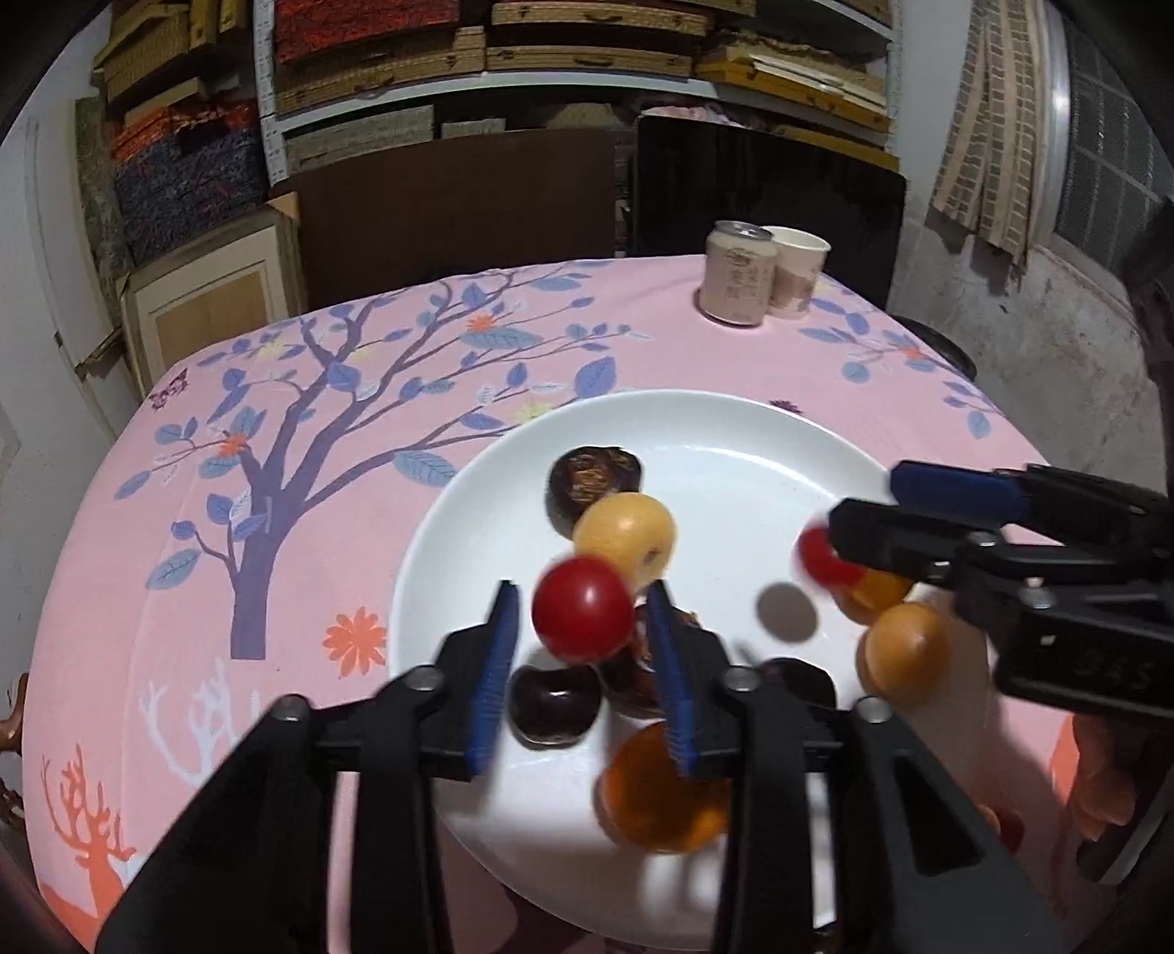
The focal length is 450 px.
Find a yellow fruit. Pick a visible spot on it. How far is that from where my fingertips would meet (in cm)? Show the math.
Where the fingertips would meet: at (579, 601), depth ≈ 13.1 cm
Yellow fruit: at (624, 534), depth ≈ 16.6 cm
Ahead = object depth - fingertip depth = 16.6 - 13.1 = 3.5 cm
Right of the fingertips ≈ 1.7 cm
Down from the fingertips ≈ -1.6 cm
Distance = √(ahead² + right² + down²) = √(3.5² + 1.7² + (-1.6)²) = 4.2 cm
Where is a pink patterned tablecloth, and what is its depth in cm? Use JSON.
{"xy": [294, 456], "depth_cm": 25.2}
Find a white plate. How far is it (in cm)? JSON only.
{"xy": [734, 456], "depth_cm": 24.0}
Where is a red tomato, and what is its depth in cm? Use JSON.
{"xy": [582, 618], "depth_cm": 10.4}
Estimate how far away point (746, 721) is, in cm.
6.5
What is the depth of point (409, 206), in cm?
90.7
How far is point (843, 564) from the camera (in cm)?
13.2
